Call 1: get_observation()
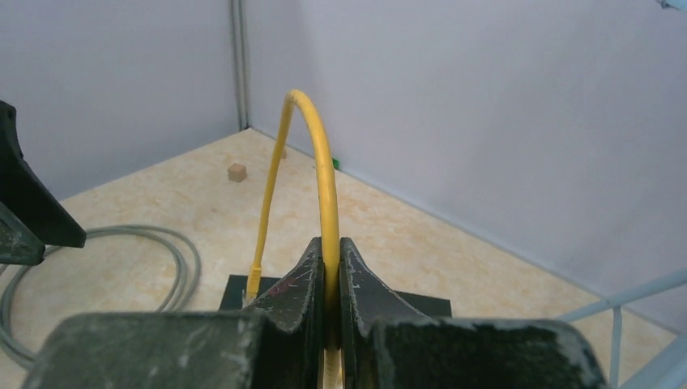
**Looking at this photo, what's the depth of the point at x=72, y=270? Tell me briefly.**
Roughly 56.9 centimeters.

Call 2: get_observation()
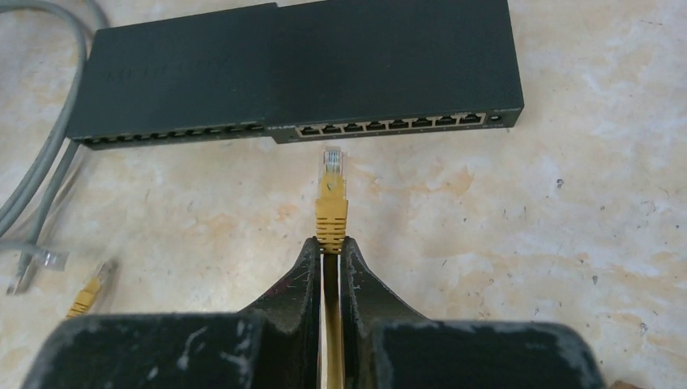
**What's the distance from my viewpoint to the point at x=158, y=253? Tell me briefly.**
Looks like 24.3 centimeters.

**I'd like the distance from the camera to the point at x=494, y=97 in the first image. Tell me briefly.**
Depth: 63.8 centimeters.

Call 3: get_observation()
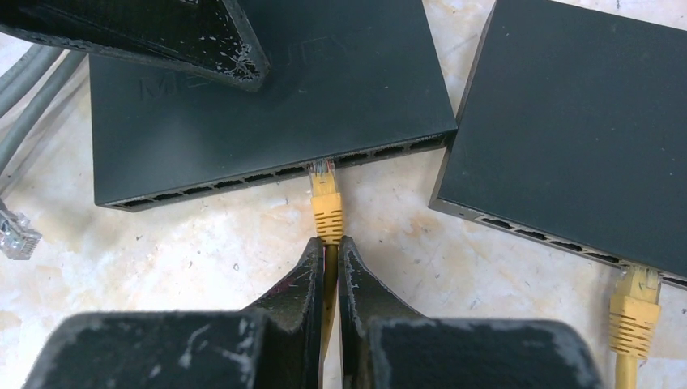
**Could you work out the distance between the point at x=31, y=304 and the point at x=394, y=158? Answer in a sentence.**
I get 19.2 centimeters.

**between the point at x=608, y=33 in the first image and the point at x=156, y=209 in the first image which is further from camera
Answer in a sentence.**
The point at x=156, y=209 in the first image is more distant.

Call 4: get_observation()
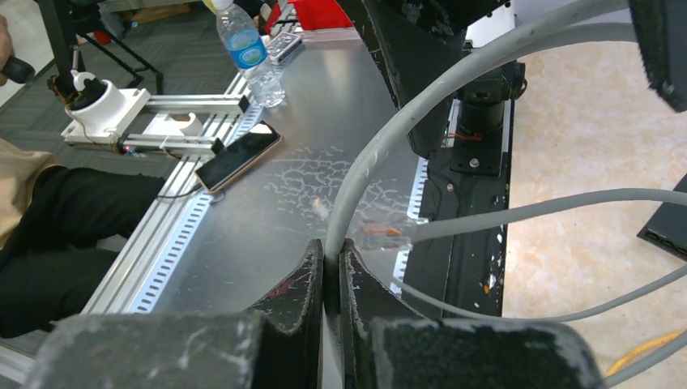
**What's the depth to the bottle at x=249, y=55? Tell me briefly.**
61.7 centimeters, roughly.

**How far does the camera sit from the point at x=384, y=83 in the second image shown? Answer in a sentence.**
That's 22.0 centimeters.

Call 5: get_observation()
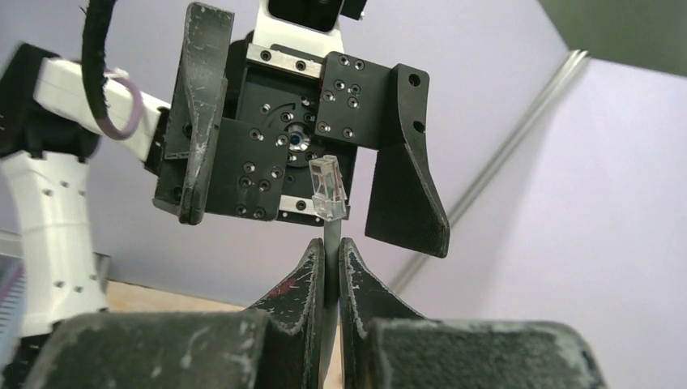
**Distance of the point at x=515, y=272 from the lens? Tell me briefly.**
Roughly 82.8 centimeters.

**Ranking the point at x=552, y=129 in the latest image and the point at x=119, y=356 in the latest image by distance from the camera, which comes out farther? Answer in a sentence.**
The point at x=552, y=129 in the latest image sits farther back.

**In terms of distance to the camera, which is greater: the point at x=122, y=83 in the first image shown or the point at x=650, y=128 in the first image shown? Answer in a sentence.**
I'd go with the point at x=122, y=83 in the first image shown.

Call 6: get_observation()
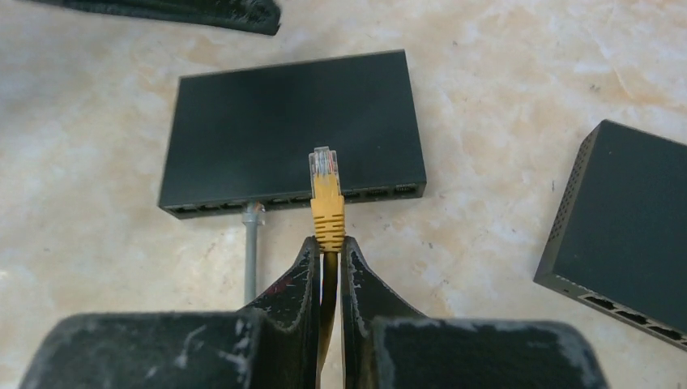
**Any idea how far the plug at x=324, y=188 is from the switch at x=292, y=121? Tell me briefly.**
9.0 centimeters

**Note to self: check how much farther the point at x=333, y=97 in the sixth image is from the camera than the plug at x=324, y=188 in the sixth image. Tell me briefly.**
7.9 centimeters farther.

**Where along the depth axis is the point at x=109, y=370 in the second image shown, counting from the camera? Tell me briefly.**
Looks like 3.0 centimeters.

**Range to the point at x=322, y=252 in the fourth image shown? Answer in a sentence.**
The point at x=322, y=252 in the fourth image shown sits about 12.4 centimeters away.

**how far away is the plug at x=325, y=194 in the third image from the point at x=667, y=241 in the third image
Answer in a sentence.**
It comes to 13.1 centimeters.

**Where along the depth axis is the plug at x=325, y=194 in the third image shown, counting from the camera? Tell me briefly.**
Depth: 14.9 centimeters.

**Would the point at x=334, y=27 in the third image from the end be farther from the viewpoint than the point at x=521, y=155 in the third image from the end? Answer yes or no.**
yes

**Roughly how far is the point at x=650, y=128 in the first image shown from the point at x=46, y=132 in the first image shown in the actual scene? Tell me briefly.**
Looks like 106.4 centimeters.

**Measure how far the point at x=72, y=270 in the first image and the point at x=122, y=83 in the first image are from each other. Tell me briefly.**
Close to 41.4 centimeters.

